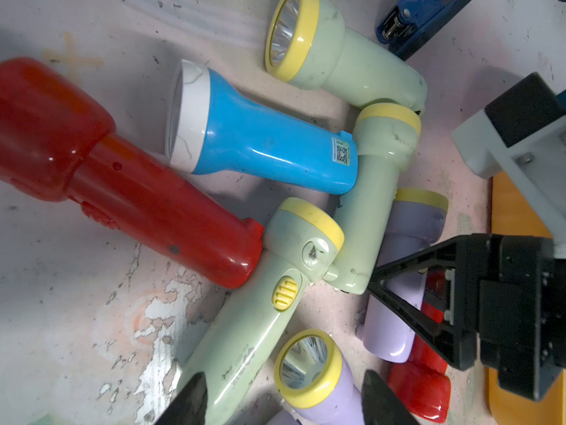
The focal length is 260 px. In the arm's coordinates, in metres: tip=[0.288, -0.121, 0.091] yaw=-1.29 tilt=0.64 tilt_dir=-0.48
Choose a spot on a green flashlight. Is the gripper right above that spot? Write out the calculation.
Green flashlight: pixel (259, 328)
Where the gripper would land: (244, 329)
Offset right in the image ≈ 0.007 m
Offset up in the image ≈ -0.001 m
Image right, in the arm's axes = (cos(yaw), sin(yaw)) = (cos(-1.29), sin(-1.29)) = (0.277, -0.961)
Image up, in the arm's axes = (-sin(yaw), cos(yaw)) = (0.961, 0.277)
Move = offset right · image right + offset up · image up = 0.007 · (0.277, -0.961) + (-0.001) · (0.961, 0.277) = (0.001, -0.007) m
Goal = tip + move = (0.288, -0.121) + (0.001, -0.007) = (0.289, -0.128) m
Length of the move = √(0.001² + (-0.007)²) = 0.007 m
Lined up (within 0.02 m)? 0.007 < 0.02, so yes
